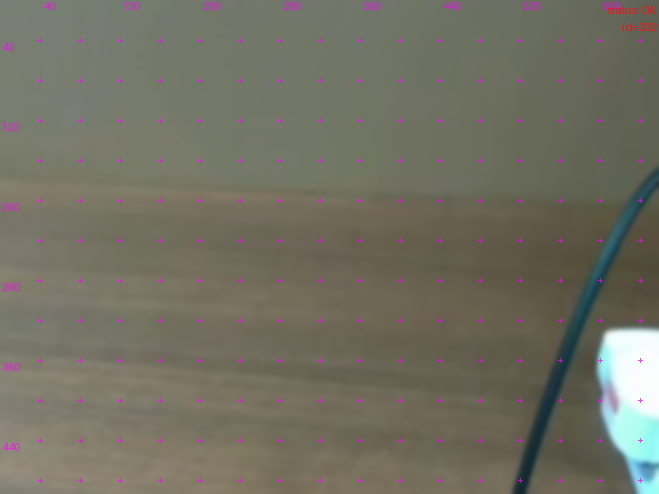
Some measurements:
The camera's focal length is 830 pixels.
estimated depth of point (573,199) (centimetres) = 64.0
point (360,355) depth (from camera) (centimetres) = 45.3
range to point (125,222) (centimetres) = 58.8
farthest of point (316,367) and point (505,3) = point (505,3)
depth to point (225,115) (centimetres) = 62.3
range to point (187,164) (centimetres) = 64.3
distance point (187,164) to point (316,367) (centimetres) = 26.3
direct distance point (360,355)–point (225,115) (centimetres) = 25.2
